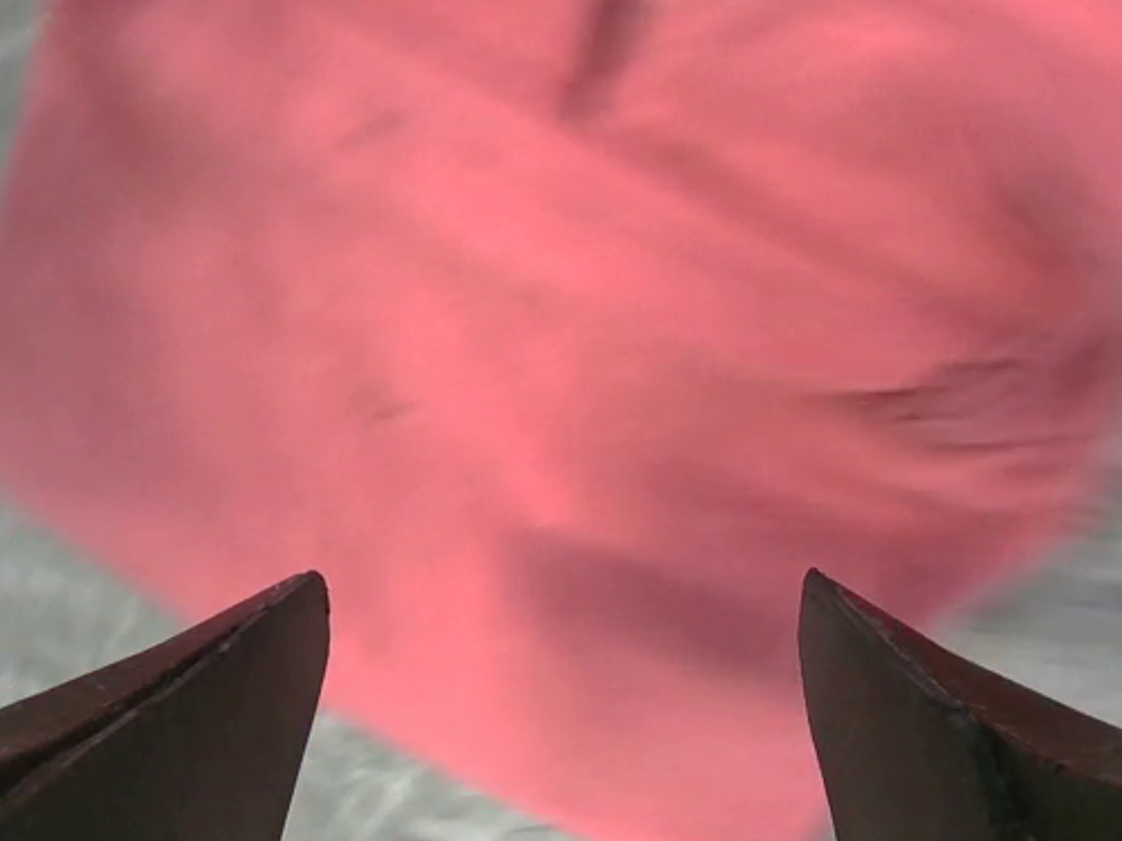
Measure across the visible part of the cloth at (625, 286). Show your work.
True span ≈ 27.8 cm
Opposite edges: (35, 59), (1102, 469)
Apparent span = √((1102 − 35)² + (469 − 59)²) = 1143 px
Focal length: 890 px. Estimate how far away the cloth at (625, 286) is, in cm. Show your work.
Distance from the camera = focal length × true span / apparent span = 890 × 27.8 / 1143 = 21.6 cm
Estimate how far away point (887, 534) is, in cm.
19.2
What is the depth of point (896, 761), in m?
0.100
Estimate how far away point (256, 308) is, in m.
0.228
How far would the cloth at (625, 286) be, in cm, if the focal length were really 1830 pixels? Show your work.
Distance from the camera = focal length × true span / apparent span = 1830 × 27.8 / 1143 = 44.5 cm
